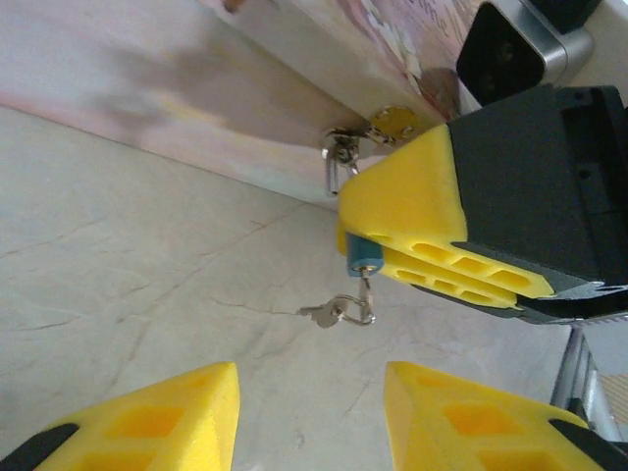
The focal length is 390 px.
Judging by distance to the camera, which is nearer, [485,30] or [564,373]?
[485,30]

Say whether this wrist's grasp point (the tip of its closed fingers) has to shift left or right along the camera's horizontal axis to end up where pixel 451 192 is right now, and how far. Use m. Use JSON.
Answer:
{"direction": "right", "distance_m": 0.039}

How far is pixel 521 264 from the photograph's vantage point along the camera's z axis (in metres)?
0.100

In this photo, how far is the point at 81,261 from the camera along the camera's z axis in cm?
12.0

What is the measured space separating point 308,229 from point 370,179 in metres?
0.083

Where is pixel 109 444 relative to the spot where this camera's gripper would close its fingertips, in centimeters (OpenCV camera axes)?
(-3.1, -0.3, -3.4)

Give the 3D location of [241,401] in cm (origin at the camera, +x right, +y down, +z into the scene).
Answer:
(-2.6, 6.3, 14.8)

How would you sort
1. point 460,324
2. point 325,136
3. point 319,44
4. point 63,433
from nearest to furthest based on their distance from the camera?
point 63,433 → point 319,44 → point 325,136 → point 460,324

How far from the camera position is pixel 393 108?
0.404ft

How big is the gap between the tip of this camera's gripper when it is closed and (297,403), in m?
0.083

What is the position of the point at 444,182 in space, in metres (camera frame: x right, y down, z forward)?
(0.038, -0.015, 0.107)

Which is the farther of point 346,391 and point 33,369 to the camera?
point 346,391

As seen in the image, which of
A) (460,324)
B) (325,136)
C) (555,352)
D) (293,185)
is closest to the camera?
(325,136)

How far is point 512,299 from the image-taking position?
0.419 feet

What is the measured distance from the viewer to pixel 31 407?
0.101 meters

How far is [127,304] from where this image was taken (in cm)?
12.6

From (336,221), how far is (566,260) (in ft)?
0.448

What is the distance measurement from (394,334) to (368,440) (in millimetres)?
65

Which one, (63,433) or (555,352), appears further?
(555,352)

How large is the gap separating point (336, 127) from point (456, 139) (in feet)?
0.145

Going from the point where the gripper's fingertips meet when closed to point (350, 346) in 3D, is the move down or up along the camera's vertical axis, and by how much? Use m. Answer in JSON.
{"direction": "down", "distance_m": 0.023}

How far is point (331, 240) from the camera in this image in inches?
8.48

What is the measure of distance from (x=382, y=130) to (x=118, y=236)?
0.098m

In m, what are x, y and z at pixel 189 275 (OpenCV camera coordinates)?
(-0.045, 0.015, 0.146)

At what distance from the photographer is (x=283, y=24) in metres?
0.091

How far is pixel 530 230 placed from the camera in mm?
100

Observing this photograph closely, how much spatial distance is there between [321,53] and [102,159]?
0.279 feet
